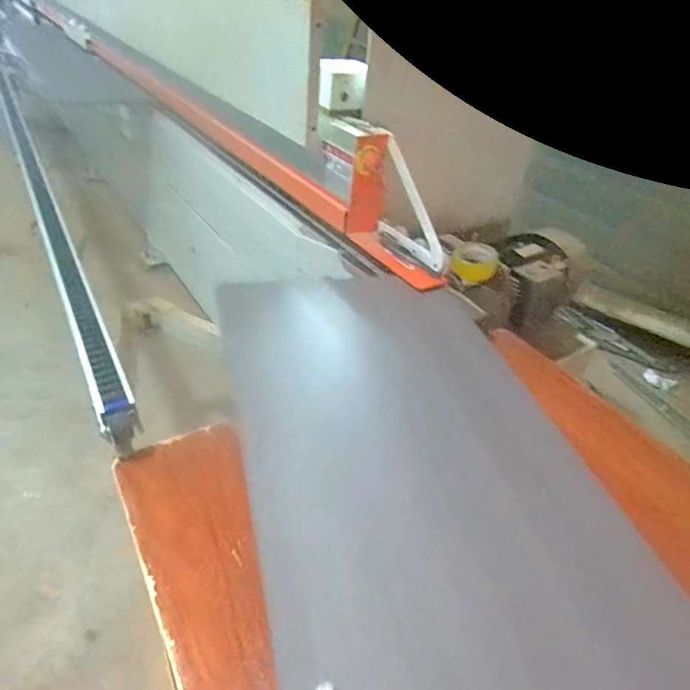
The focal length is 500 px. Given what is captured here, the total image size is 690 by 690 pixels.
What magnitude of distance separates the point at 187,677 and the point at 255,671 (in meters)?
0.068

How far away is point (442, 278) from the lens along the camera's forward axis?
97.5cm

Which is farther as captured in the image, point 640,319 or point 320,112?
point 640,319

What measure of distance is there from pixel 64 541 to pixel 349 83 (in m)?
1.381

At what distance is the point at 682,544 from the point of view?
76.1cm

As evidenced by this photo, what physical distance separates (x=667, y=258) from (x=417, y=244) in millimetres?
1578

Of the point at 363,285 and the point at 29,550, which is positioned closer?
the point at 363,285

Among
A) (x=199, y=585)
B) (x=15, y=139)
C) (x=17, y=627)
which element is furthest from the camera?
(x=15, y=139)

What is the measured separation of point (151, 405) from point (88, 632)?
66.6 centimetres

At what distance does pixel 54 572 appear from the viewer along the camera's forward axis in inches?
52.69

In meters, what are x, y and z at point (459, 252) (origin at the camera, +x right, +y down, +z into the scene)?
(0.251, -0.202, 1.092)

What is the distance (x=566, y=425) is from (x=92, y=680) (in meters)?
1.188

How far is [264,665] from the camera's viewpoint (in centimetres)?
49.0

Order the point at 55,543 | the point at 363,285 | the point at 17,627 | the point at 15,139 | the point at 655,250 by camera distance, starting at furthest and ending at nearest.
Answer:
the point at 655,250 > the point at 15,139 > the point at 55,543 > the point at 17,627 > the point at 363,285

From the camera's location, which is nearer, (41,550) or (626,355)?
(41,550)

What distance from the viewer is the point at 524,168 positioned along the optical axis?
1446mm

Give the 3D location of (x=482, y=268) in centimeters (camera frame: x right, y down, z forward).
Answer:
(30.1, -16.7, 109.3)

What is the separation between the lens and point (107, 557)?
4.411 ft

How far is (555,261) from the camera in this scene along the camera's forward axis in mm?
1227

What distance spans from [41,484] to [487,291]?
1.369m

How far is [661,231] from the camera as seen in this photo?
2.065m

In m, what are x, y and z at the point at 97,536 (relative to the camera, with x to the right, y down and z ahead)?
(-0.681, 0.529, 1.380)

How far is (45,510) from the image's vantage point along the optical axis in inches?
56.03
